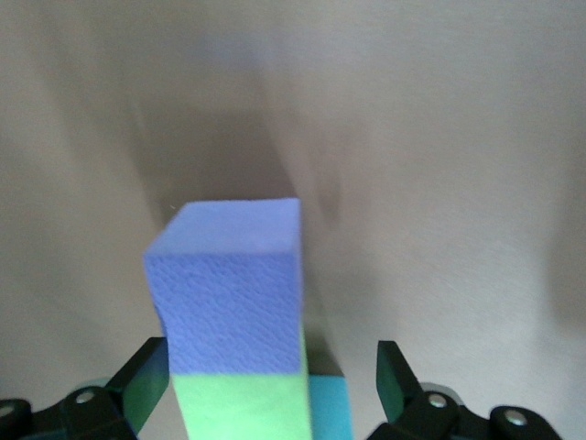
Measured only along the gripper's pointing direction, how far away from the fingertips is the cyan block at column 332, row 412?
about 6.1 cm
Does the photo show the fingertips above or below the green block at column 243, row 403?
above
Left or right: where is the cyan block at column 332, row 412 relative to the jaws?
right
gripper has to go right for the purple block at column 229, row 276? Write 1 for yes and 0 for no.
0
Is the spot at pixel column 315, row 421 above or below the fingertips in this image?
below
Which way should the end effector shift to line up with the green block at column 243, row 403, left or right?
left
